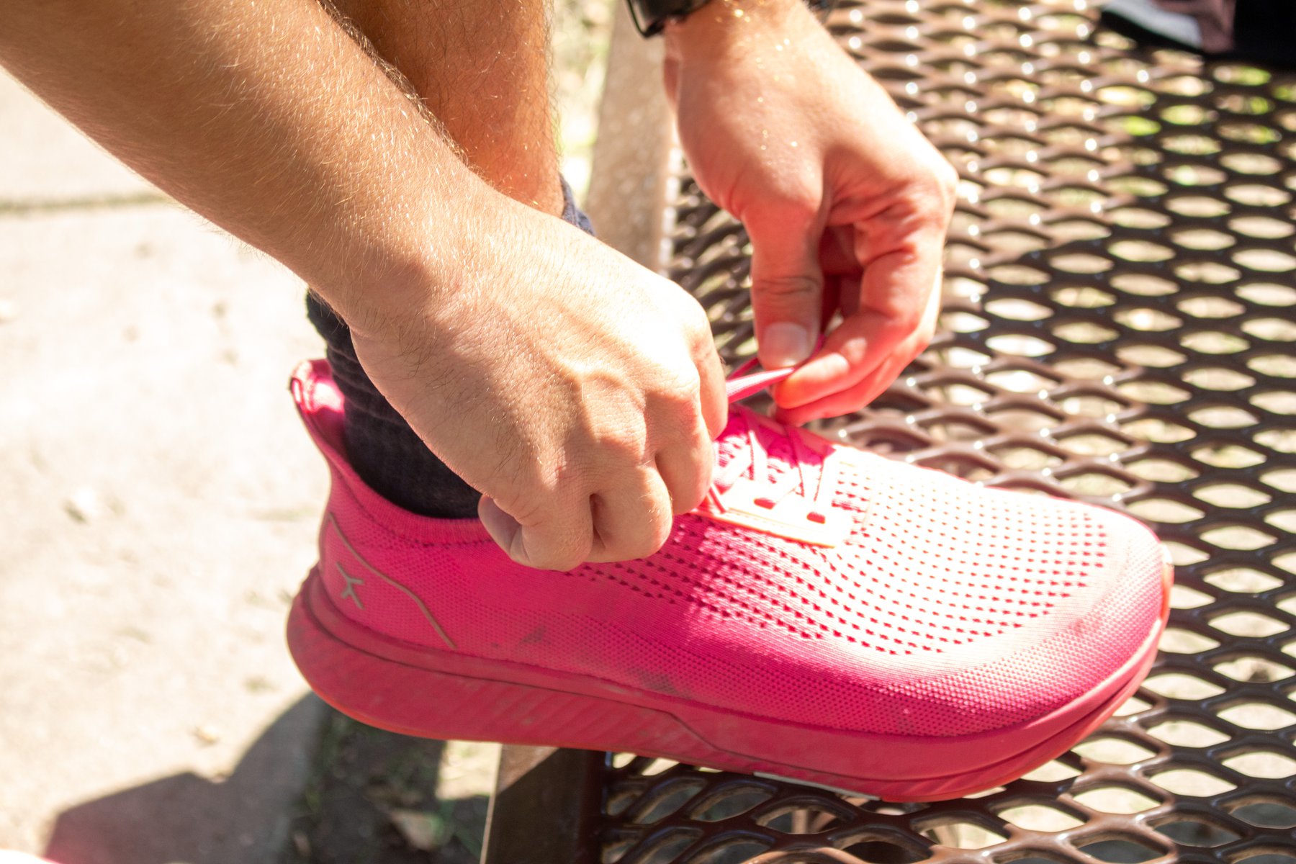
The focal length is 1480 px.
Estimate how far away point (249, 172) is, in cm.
36.9
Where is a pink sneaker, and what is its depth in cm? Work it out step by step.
Pixel: (748, 621)
Edges: (294, 608), (1156, 633)
Size in pixels = √((1156 - 294)² + (633 - 608)²) = 862 px
Real size ≈ 28.4 cm
Distance from the camera = focal length × real size / size in pixels = 1480 × 28.4 / 862 = 48.8 cm
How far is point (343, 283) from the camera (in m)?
0.39
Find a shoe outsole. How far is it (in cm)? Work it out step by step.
Pixel: (670, 721)
Edges: (301, 670), (1078, 741)
Size in pixels = √((1078 - 301)² + (741 - 670)²) = 780 px
Real size ≈ 26.5 cm
Distance from the camera = focal length × real size / size in pixels = 1480 × 26.5 / 780 = 50.3 cm
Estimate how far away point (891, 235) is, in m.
0.50
